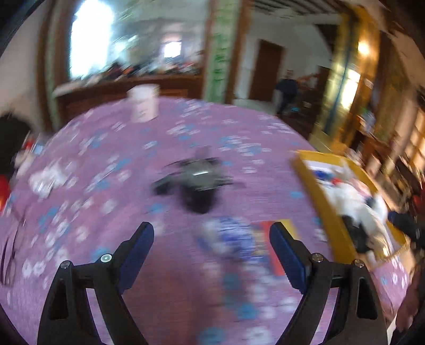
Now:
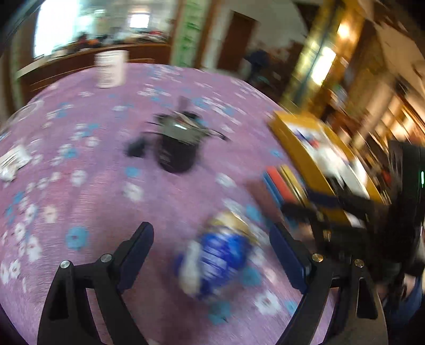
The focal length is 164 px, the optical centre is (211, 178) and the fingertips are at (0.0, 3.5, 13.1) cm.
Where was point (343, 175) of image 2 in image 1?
[359, 215]
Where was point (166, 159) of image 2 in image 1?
[187, 200]
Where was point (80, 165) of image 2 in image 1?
[110, 196]
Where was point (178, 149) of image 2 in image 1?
[196, 194]
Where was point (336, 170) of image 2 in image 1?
[353, 210]
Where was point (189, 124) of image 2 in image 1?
[207, 172]
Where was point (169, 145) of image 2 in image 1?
[188, 191]
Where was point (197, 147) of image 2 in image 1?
[216, 190]
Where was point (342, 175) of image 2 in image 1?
[358, 215]
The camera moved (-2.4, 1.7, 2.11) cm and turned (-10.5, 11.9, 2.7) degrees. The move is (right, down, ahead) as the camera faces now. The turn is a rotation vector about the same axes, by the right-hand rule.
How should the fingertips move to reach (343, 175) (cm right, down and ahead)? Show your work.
Match in image 1: (359, 215)
Lens distortion: too large to triangulate
Depth by eye ≈ 21.8 cm
Right of the camera ≈ 23.1 cm
Down from the camera ≈ -0.5 cm
From the fingertips = (right, down, depth) − fingertips = (23.1, -0.5, 21.8) − (0.0, 3.5, 13.1) = (23.1, -4.0, 8.7) cm
Is that point where the fingertips would close? no
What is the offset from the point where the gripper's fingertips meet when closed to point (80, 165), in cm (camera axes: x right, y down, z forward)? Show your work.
Match in image 1: (110, 196)
Lens distortion: too large to triangulate
Depth by eye ≈ 17.1 cm
Right of the camera ≈ -18.2 cm
Down from the camera ≈ -1.7 cm
From the fingertips = (right, down, depth) − fingertips = (-18.2, -1.7, 17.1) − (0.0, 3.5, 13.1) = (-18.2, -5.2, 4.0) cm
Is that point where the fingertips would close? no
